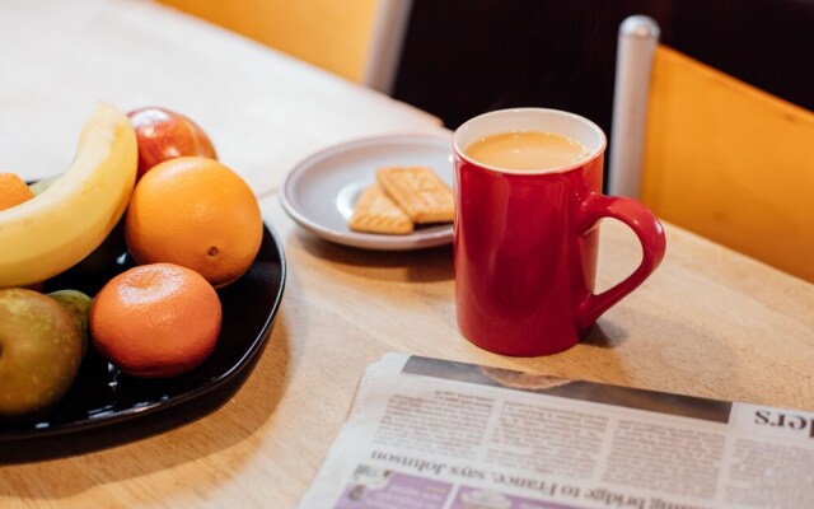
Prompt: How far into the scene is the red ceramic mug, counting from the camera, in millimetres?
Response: Maybe 769 mm.

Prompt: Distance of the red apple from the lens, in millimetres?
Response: Depth: 888 mm.

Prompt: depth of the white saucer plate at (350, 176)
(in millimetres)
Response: That's 991 mm.

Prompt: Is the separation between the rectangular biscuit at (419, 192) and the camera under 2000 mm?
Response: yep

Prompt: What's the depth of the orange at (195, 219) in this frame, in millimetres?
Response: 808 mm.

